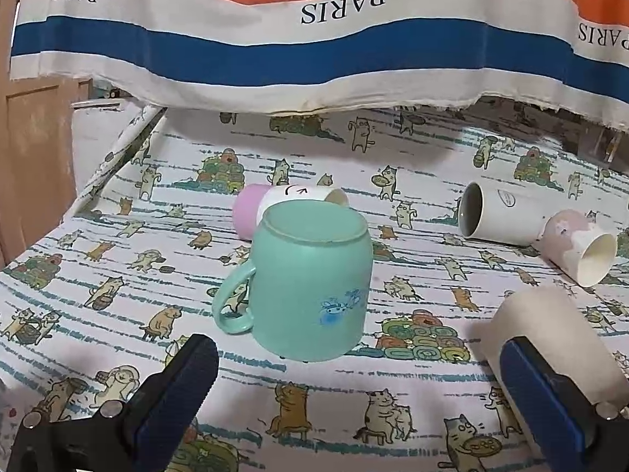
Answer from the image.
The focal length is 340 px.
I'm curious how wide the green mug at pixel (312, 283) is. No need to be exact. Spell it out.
eight centimetres
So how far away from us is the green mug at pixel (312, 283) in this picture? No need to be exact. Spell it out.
twenty centimetres
